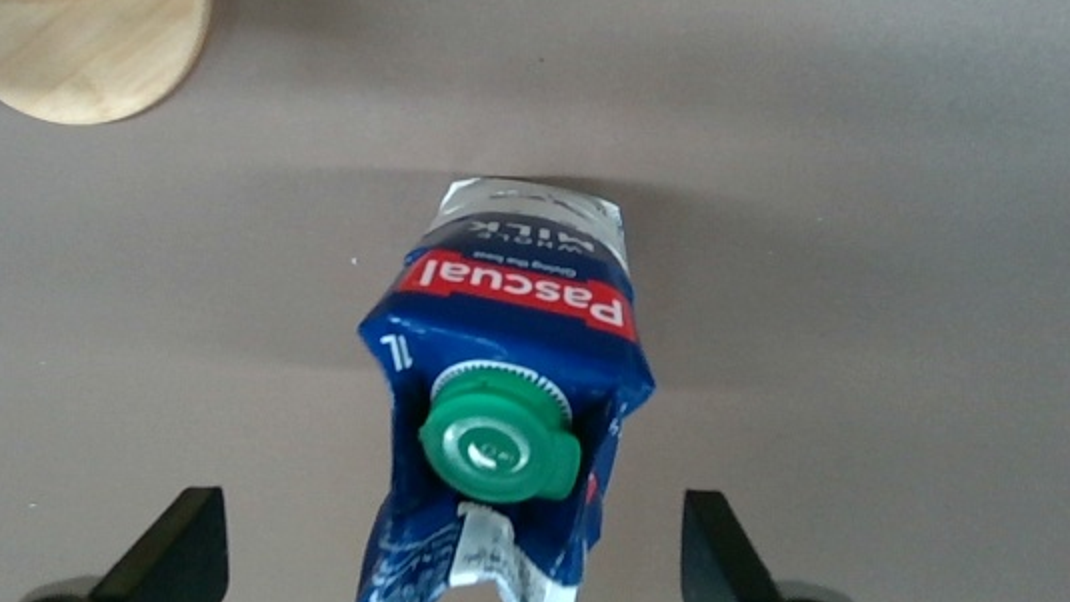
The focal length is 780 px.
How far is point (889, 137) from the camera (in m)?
0.33
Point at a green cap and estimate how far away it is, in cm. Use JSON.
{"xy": [499, 439], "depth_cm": 16.5}
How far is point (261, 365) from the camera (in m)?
0.38
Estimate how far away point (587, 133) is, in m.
0.34
